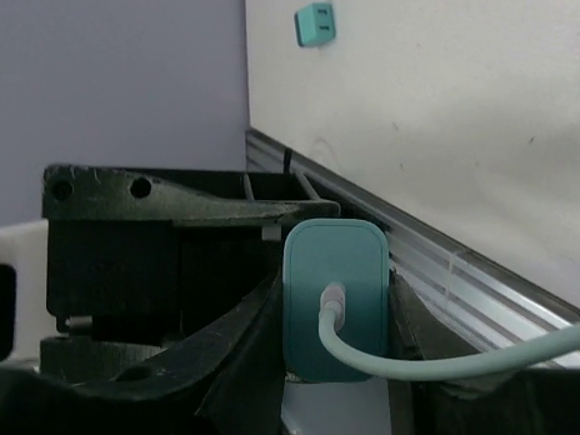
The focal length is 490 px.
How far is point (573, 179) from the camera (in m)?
0.342
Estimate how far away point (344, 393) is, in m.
0.723
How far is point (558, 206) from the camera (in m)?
0.356
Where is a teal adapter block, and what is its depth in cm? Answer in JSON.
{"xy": [314, 20], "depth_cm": 54.7}
